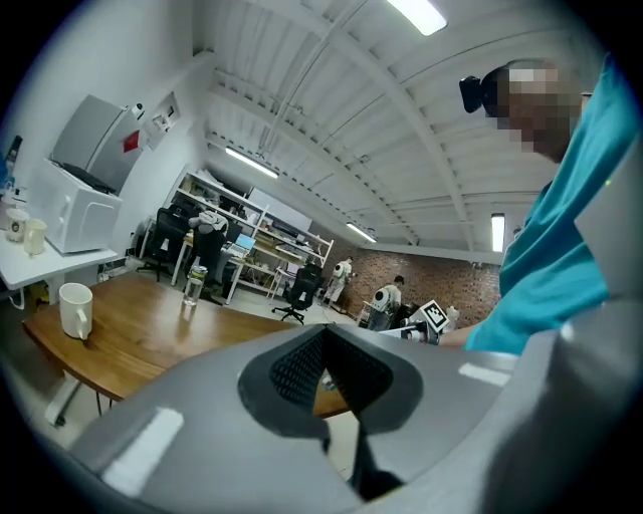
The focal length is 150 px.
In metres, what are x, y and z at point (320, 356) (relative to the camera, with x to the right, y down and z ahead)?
(-0.002, 0.074, 0.096)

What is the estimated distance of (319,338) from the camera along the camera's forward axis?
9.5cm

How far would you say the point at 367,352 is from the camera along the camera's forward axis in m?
0.07

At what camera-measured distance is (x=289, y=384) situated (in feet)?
0.21

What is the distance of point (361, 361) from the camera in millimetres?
73

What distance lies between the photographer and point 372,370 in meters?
0.07

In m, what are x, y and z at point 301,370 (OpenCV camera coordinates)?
(-0.013, 0.069, 0.076)

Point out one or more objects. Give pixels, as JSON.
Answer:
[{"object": "cup", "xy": [75, 309]}]

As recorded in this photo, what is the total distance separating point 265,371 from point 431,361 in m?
0.07

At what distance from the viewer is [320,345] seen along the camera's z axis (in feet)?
0.32

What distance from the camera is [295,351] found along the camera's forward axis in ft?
0.24

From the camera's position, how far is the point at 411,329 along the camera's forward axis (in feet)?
1.01
